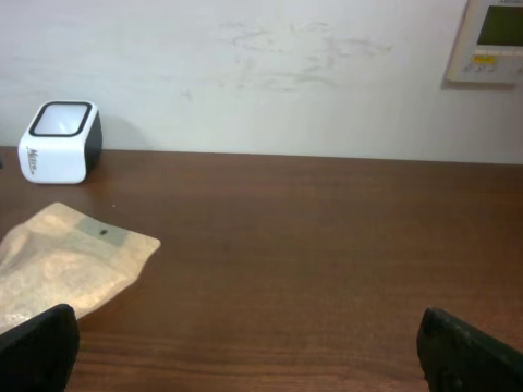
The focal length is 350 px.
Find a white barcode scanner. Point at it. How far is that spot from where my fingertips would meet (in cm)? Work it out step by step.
Where the fingertips would meet: pixel (245, 324), depth ≈ 9.5 cm
White barcode scanner: pixel (59, 148), depth ≈ 48.5 cm
Forward = object depth - fingertip depth = 48.5 - 9.5 = 39.0 cm
Right of the fingertips ≈ -25.8 cm
Down from the fingertips ≈ -9.8 cm
Distance = √(forward² + right² + down²) = √(39.0² + (-25.8)² + (-9.8)²) = 47.8 cm
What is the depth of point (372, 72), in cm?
57.3
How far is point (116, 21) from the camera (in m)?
0.53
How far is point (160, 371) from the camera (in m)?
0.26
